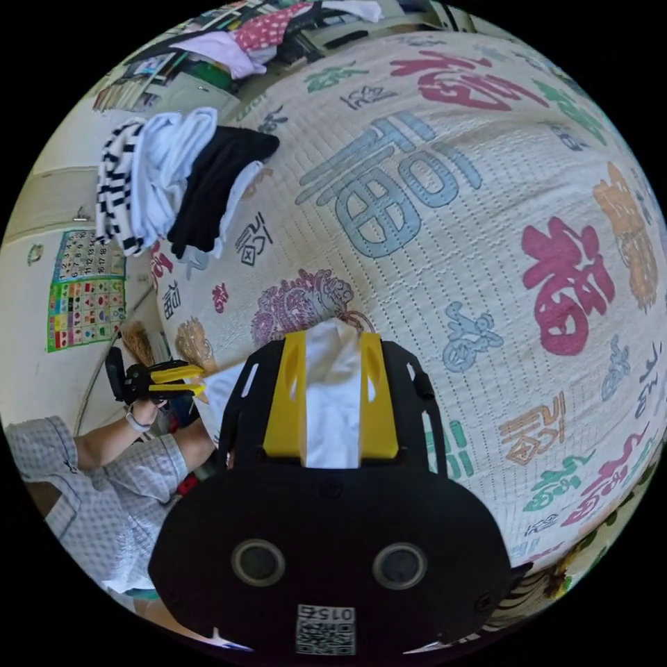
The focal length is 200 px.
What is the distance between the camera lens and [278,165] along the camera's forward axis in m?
0.166

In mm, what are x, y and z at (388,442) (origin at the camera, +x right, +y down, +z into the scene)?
(19, 36, 61)

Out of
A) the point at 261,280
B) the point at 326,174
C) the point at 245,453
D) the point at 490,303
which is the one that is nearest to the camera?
the point at 245,453

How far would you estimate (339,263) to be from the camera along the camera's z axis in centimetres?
15.8

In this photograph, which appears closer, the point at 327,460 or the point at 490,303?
the point at 490,303

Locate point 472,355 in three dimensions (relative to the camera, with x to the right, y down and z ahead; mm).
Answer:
(101, 13, 123)

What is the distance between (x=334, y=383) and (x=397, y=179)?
0.185 meters

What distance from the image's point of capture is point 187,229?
196mm

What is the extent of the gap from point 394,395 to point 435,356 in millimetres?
79

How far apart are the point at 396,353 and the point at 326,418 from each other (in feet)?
0.407

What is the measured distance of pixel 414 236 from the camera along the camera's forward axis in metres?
0.128

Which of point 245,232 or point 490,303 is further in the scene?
point 245,232

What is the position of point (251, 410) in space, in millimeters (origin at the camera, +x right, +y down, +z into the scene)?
(-33, 29, 71)

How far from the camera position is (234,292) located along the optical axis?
8.81 inches

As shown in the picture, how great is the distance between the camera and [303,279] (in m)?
0.176

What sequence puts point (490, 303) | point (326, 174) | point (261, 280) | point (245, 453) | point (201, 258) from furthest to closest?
point (201, 258) > point (261, 280) > point (326, 174) > point (490, 303) > point (245, 453)

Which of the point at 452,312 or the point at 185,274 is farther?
the point at 185,274

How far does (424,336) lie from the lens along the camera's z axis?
13.8 cm

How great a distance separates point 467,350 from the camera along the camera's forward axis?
0.408 feet

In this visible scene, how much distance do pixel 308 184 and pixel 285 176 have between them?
0.126ft

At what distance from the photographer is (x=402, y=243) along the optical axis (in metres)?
0.133

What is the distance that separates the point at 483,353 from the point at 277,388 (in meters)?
0.139

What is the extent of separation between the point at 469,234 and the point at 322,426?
21.7cm
